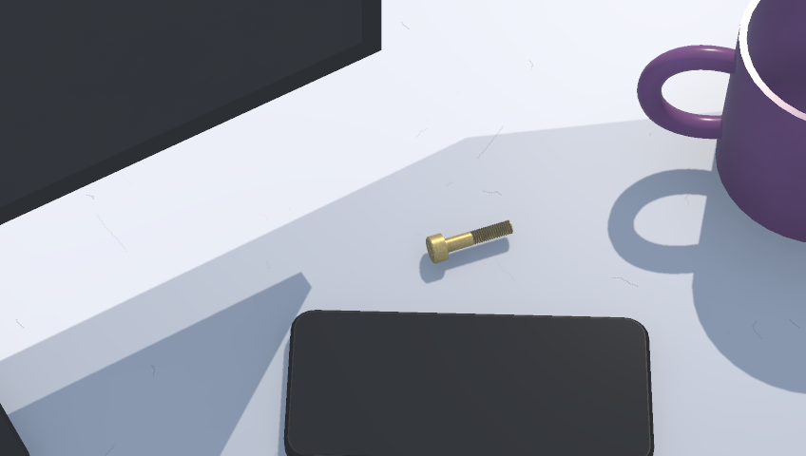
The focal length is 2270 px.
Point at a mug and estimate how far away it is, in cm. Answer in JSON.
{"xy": [750, 112], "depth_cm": 89.3}
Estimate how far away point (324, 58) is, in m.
0.874
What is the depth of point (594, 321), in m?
0.896
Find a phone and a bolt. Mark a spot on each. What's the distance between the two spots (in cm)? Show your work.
Phone: pixel (467, 385), depth ≈ 87.9 cm
Bolt: pixel (464, 240), depth ≈ 91.8 cm
Gap in the image plane ≈ 5.6 cm
Depth gap = 91.8 - 87.9 = 3.9 cm
Distance = √(gap in the image plane² + depth gap²) = √(5.6² + 3.9²) = 6.8 cm
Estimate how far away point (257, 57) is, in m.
0.850
